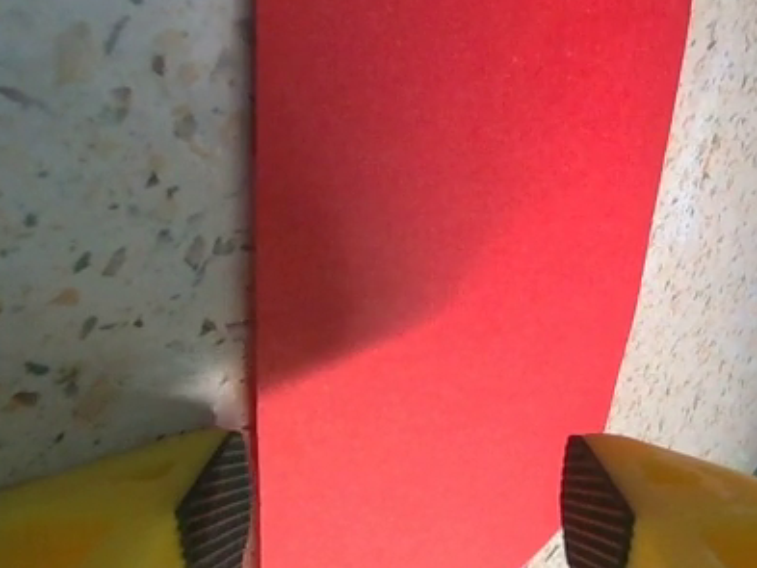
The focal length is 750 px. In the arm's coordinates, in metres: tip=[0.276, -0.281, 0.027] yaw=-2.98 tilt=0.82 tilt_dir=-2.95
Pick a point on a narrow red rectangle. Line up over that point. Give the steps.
Narrow red rectangle: at (453, 118)
Spot straight below the gripper: (317, 404)
Gap right in the image ≈ 0.025 m
Gap up in the image ≈ 0.035 m
Image right, in the arm's axes = (cos(yaw), sin(yaw)) = (cos(-2.98), sin(-2.98)) = (-0.987, -0.161)
Image up, in the arm's axes = (-sin(yaw), cos(yaw)) = (0.161, -0.987)
Move = gap right × image right + gap up × image up = 0.025 × (-0.987, -0.161) + 0.035 × (0.161, -0.987) = (-0.019, -0.039) m
Target = tip + move = (0.276, -0.281) + (-0.019, -0.039) = (0.257, -0.320) m
Length of the move = √((-0.019)² + (-0.039)²) = 0.043 m
Already lined up (within 0.02 m)? 0.043 ≥ 0.02, so no
